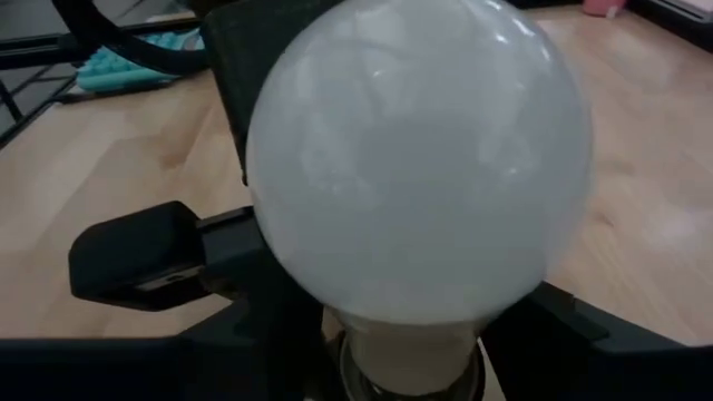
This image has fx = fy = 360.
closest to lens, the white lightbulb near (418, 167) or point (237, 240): white lightbulb near (418, 167)
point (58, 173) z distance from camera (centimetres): 31.9
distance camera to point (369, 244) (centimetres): 5.8
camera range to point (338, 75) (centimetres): 5.8
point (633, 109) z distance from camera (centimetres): 30.4
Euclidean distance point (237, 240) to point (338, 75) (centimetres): 8.8
